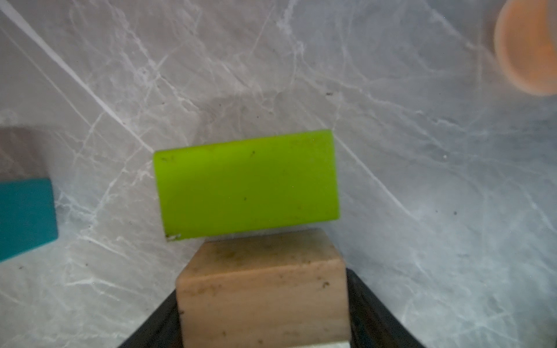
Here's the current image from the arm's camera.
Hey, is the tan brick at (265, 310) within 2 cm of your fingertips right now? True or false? False.
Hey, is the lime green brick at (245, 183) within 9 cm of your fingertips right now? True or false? True.
